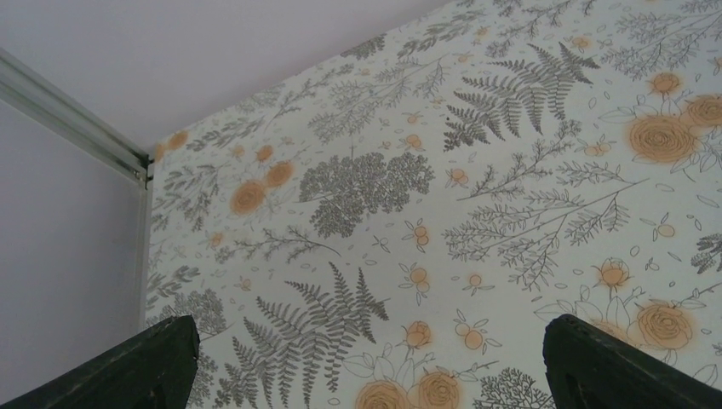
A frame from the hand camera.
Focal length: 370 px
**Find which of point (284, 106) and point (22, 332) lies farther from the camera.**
Point (284, 106).

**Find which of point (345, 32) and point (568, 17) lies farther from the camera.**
Point (345, 32).

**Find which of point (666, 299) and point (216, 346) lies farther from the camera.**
Point (216, 346).

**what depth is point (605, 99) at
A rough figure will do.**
Roughly 31cm.

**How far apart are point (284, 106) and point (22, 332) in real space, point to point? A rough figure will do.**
Roughly 31cm.

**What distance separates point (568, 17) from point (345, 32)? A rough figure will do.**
Roughly 24cm.

